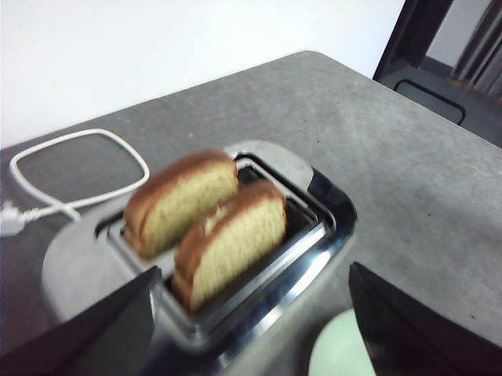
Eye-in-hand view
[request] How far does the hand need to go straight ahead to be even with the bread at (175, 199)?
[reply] 141 millimetres
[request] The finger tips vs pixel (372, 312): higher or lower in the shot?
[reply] Higher
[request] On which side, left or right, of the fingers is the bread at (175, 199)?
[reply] Left
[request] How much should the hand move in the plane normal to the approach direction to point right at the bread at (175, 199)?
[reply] Left: 62 millimetres, down: 30 millimetres
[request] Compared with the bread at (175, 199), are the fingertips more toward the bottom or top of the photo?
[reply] Bottom
